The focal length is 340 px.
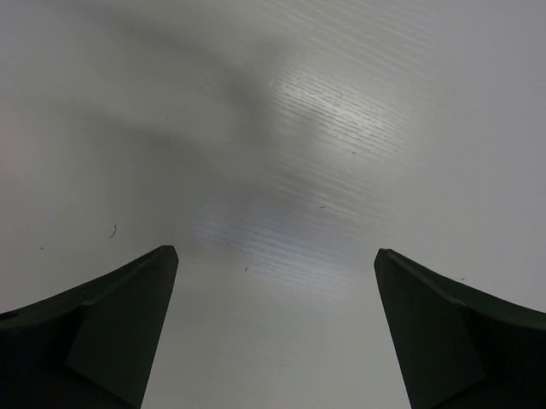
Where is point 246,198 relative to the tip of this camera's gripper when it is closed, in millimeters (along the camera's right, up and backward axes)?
(-18, 28, -65)

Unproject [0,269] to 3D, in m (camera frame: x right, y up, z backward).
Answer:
(-0.185, -0.041, -0.220)

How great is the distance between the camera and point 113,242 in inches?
8.61

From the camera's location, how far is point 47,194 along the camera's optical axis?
0.205 m

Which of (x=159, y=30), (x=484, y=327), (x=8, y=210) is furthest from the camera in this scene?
(x=8, y=210)

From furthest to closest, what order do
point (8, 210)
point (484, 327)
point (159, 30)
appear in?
point (8, 210)
point (159, 30)
point (484, 327)

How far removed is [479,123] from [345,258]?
12.1 cm

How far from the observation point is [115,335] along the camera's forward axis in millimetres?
95

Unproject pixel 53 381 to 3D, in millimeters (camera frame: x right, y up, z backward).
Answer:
(-47, -36, -69)

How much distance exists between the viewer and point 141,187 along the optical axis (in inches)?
8.17

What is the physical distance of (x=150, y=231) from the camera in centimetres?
21.8

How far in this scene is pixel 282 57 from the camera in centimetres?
18.7

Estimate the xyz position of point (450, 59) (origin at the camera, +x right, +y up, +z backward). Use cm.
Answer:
(9.9, 8.7, -19.3)

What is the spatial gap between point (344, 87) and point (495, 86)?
9.2 cm

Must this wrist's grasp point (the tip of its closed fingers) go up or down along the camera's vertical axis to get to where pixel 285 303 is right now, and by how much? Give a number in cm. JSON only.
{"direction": "down", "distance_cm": 4.7}

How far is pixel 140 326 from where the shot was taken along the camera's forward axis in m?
0.112

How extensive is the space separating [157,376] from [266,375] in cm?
8.5

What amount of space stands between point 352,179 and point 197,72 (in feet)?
0.368

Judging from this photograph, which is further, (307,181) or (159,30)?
(307,181)

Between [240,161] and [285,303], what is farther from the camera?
[285,303]

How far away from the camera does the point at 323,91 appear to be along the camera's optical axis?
19.5 cm

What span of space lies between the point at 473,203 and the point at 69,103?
25.9 cm

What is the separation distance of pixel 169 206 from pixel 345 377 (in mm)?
194

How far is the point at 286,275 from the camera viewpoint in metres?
0.235

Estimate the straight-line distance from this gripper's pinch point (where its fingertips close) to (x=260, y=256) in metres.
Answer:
0.081

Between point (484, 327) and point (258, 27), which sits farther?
point (258, 27)

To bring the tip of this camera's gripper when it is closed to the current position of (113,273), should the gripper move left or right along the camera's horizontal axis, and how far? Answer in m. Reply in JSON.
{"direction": "left", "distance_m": 0.052}
